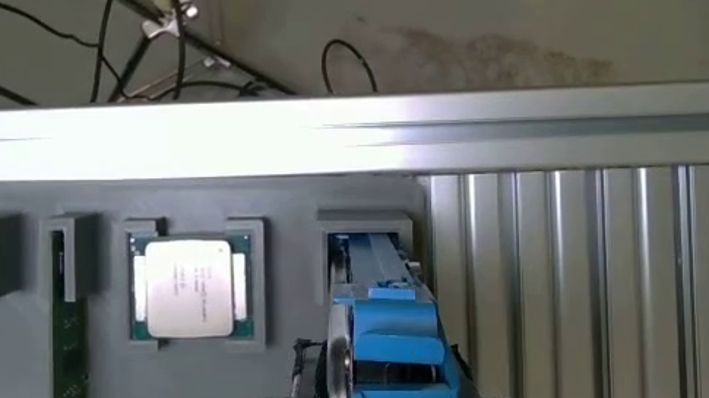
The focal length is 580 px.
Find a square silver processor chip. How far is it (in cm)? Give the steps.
Position in the image: (189, 303)
Edge pixels: (192, 240), (192, 337)
Apparent size = 337 - 240 = 97 px
Actual size ≈ 4.2 cm
Distance from the camera = focal length × actual size / apparent size = 580 × 4.2 / 97 = 25.1 cm
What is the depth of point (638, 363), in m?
0.266
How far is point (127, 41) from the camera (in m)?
1.127
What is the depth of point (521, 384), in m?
0.267
